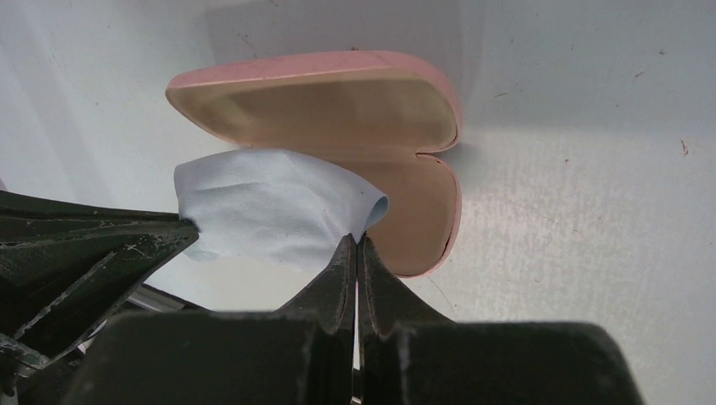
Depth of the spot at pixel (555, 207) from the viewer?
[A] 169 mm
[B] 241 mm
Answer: A
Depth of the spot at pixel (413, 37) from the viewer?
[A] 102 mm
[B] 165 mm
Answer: B
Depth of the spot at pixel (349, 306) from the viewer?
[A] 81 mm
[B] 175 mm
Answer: A
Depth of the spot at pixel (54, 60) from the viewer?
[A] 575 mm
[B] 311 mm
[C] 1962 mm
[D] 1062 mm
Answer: B
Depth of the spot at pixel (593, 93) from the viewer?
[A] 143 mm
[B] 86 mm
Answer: A
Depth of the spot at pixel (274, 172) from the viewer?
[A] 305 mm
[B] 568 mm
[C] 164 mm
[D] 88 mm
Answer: C
